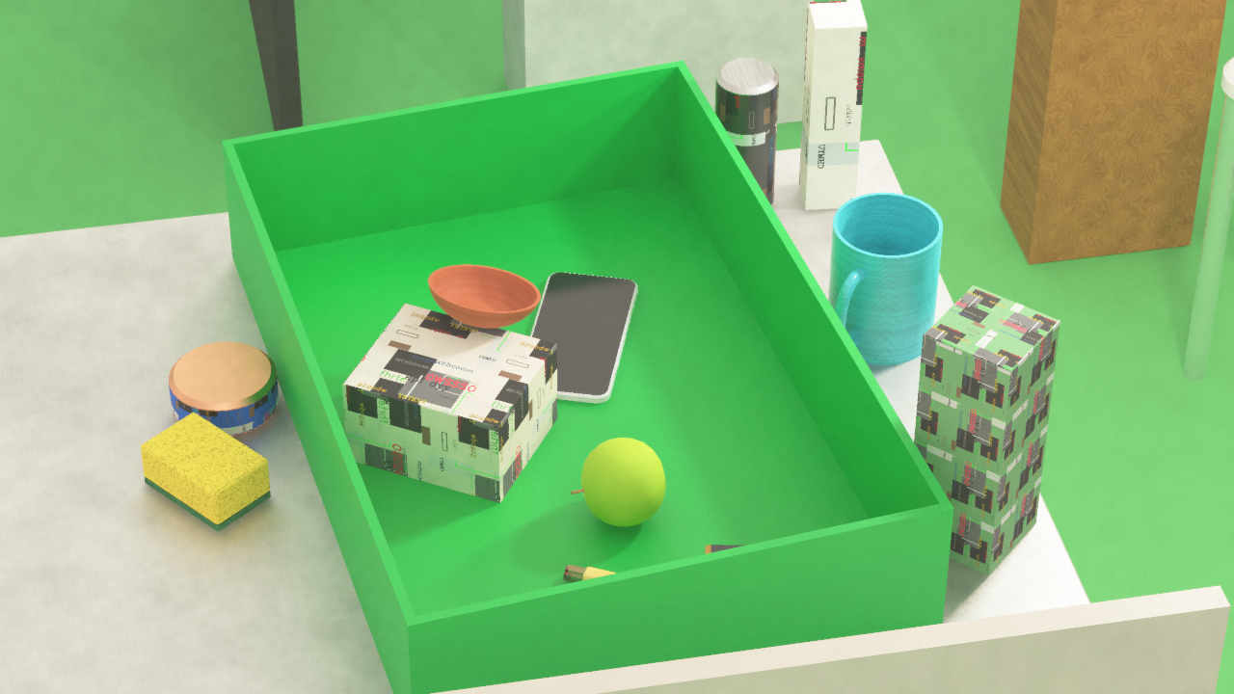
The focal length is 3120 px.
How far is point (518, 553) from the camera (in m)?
2.349
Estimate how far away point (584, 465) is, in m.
2.356
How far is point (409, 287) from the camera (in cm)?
260.3
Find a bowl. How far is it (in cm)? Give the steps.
Pixel: (483, 295)
Edge pixels: (430, 289), (536, 304)
Span in the image = sqrt((536 - 430)^2 + (304 - 289)^2) = 107 px
Actual span ≈ 8.4 cm
Distance = focal length * actual span / span in the image = 3120 * 8.4 / 107 = 244.9 cm
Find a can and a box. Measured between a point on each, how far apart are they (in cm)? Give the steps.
Can: pixel (751, 115), depth ≈ 261.5 cm
Box: pixel (987, 419), depth ≈ 225.0 cm
Offset across the image ≈ 29.1 cm
Depth offset = 261.5 - 225.0 = 36.5 cm
Total distance = sqrt(offset across the image^2 + depth offset^2) = sqrt(29.1^2 + 36.5^2) = 46.7 cm
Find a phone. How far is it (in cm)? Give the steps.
Pixel: (585, 331)
Edge pixels: (534, 323), (623, 347)
Span in the image = sqrt((623 - 534)^2 + (347 - 323)^2) = 92 px
Actual span ≈ 7.7 cm
Distance = focal length * actual span / span in the image = 3120 * 7.7 / 92 = 261.1 cm
